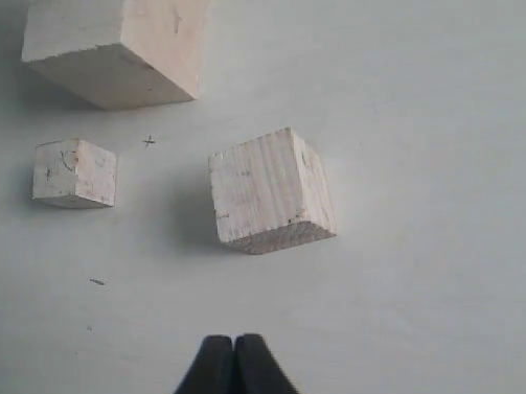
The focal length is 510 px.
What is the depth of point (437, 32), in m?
0.284
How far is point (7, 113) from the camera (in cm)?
44.6
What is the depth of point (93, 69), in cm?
31.7
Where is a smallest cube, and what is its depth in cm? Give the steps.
Position in the image: (74, 171)
Edges: (33, 174), (115, 174)
Size in the image = 115 - 33 = 82 px
Physical size ~ 5.5 cm
Distance from the camera = focal length * physical size / size in the image = 510 * 5.5 / 82 = 34.2 cm
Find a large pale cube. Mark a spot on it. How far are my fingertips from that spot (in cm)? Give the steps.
Where the fingertips would meet: pixel (234, 375), depth ~ 12.0 cm
Large pale cube: pixel (272, 201), depth ~ 26.0 cm
Ahead = object depth - fingertip depth = 26.0 - 12.0 = 14.0 cm
Right of the fingertips ~ 2.1 cm
Down from the fingertips ~ -4.9 cm
Distance = sqrt(ahead**2 + right**2 + down**2) = sqrt(14.0**2 + 2.1**2 + (-4.9)**2) = 15.0 cm
